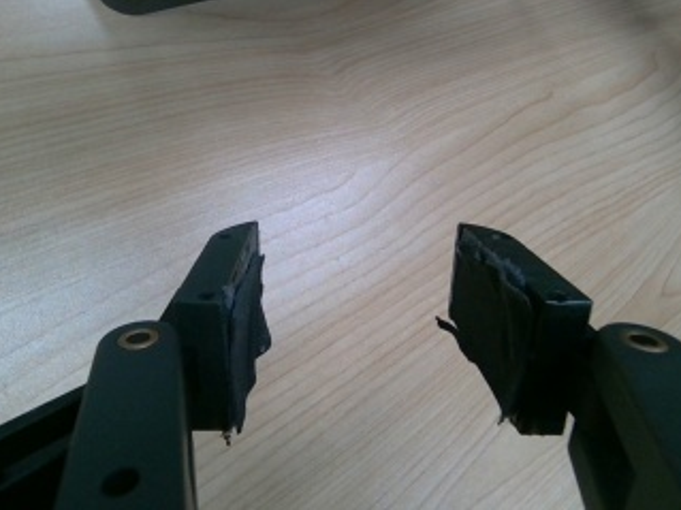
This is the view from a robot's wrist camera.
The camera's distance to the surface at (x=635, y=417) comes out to 59 mm.
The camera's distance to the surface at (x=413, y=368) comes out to 184 mm.
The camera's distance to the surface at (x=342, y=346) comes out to 174 mm.
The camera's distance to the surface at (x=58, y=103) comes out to 160 mm.
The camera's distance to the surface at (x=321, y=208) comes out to 191 mm.
